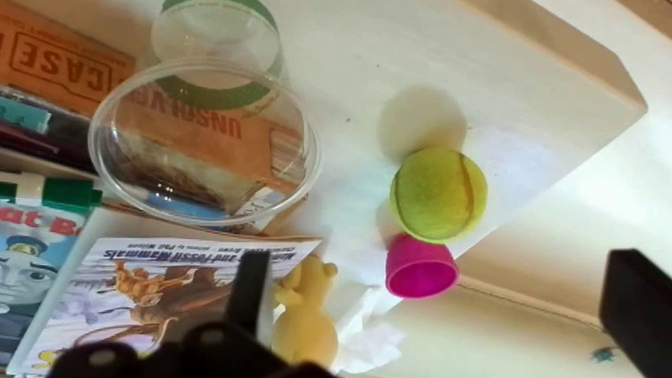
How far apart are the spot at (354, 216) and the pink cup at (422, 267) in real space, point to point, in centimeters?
7.1 cm
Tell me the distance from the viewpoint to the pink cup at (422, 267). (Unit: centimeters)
49.5 cm
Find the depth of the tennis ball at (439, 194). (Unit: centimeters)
38.4 cm
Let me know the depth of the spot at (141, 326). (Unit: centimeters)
43.5 cm
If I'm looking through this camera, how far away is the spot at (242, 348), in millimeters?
110 mm
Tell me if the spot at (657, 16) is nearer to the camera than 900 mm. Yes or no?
Yes
